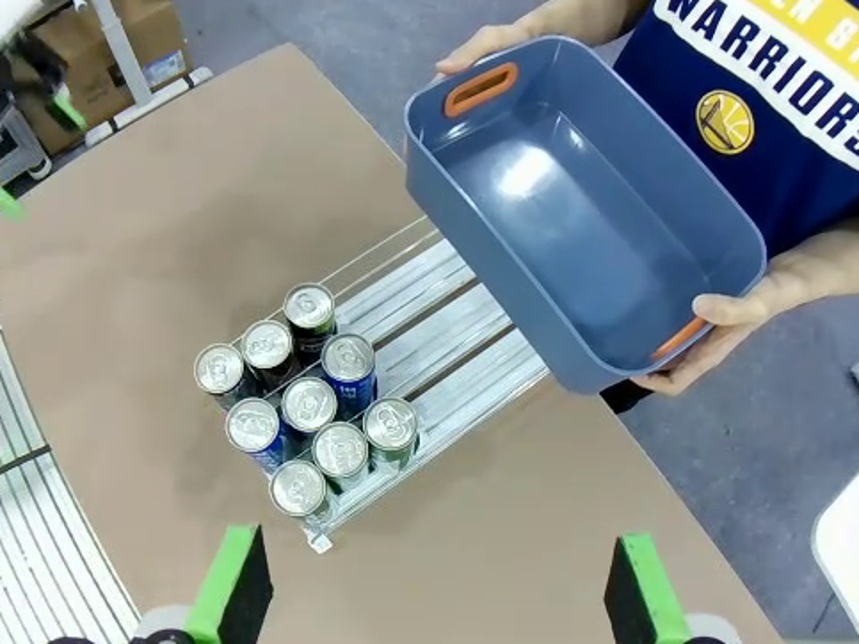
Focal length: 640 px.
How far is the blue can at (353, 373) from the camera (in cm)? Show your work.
Actual span ≈ 4.6 cm
Opposite edges: (329, 383), (374, 365)
Span in the image = sqrt((374 - 329)^2 + (383 - 365)^2) = 48 px
Depth = focal length * actual span / span in the image = 640 * 4.6 / 48 = 61.3 cm
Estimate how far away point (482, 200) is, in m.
0.57
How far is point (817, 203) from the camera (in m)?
0.52
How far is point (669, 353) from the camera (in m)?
0.45
